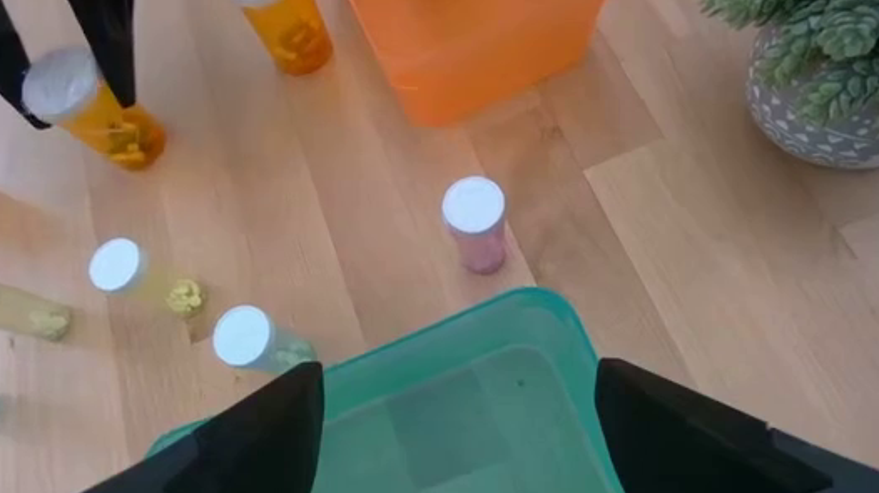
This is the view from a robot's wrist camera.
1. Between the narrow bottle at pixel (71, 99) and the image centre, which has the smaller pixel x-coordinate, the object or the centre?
The object.
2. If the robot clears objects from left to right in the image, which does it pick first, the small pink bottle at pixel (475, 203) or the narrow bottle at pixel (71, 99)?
The narrow bottle.
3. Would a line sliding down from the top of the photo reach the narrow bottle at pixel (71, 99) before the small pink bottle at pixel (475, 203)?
Yes.
